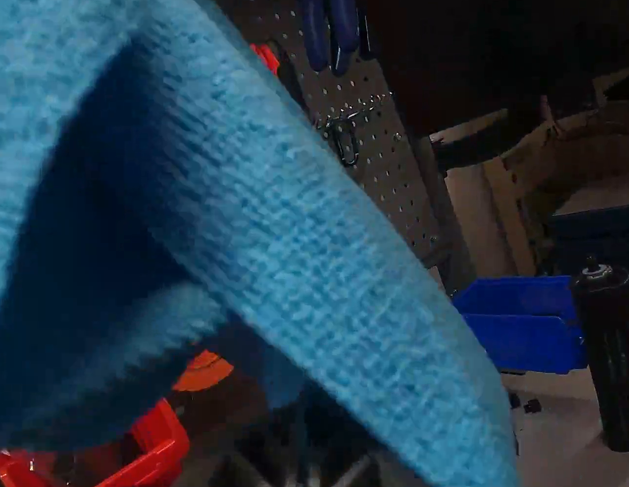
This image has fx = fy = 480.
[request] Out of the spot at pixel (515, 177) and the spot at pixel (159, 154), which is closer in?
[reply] The spot at pixel (159, 154).
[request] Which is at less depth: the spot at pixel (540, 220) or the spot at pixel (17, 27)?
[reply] The spot at pixel (17, 27).
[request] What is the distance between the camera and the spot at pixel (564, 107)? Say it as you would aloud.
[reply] Four hundred seventeen millimetres.
